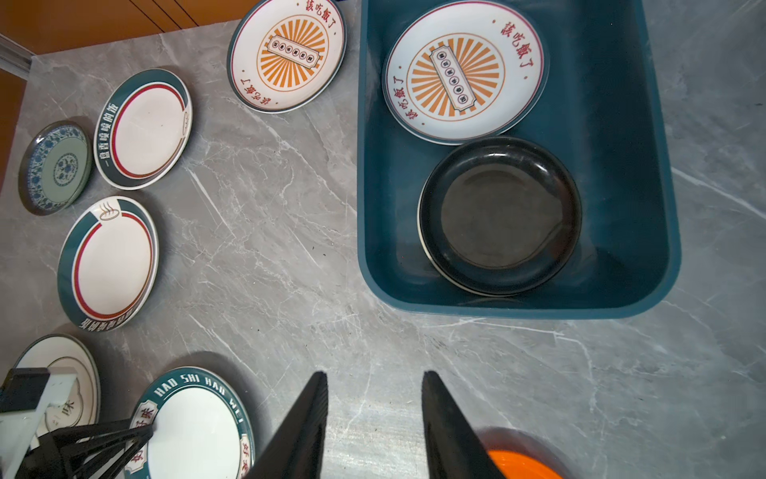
In the frame, the dark teal plastic bin at [594, 118] relative to the green-rimmed lettered plate at [200, 443] is on the right.
With respect to the white sunburst plate at [464, 70], the fingertips show up on the left side of the frame.
The green-rimmed lettered plate at [200, 443] is the target; the vertical direction the white sunburst plate at [464, 70] needs to travel in the image is down.
Sliding the green-rimmed lettered plate at [200, 443] over to the dark teal plastic bin at [594, 118] would move it in the image in this vertical direction: up.
